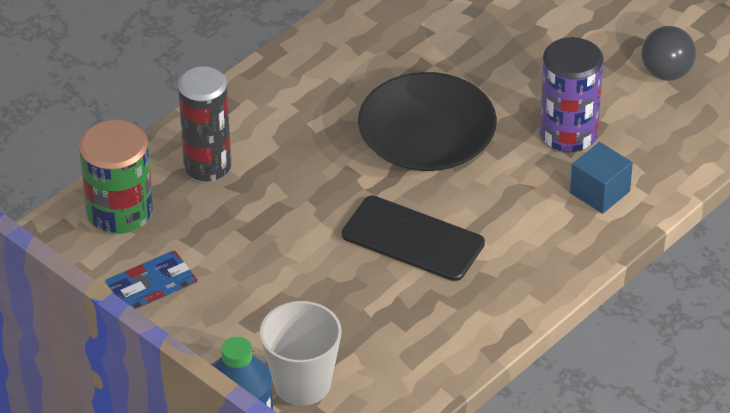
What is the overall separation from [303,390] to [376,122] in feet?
1.37

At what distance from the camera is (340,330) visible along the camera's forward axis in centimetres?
310.8

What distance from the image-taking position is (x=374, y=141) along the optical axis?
3394mm

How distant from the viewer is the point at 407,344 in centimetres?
320.5

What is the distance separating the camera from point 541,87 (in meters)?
3.37

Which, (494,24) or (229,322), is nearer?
(229,322)

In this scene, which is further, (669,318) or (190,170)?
(669,318)

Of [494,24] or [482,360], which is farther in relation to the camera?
[494,24]

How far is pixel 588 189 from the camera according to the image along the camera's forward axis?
3329 millimetres

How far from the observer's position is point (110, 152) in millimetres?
3250

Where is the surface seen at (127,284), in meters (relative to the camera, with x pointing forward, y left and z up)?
(3.266, 0.255, -0.084)

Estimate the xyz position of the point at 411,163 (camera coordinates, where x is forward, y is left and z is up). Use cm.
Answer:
(338.1, -5.2, 4.7)

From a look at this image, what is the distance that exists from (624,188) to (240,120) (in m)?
0.44

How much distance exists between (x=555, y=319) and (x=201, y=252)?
1.290 feet

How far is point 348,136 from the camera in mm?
3422

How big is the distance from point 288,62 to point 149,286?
14.87 inches

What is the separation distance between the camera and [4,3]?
495.8 cm
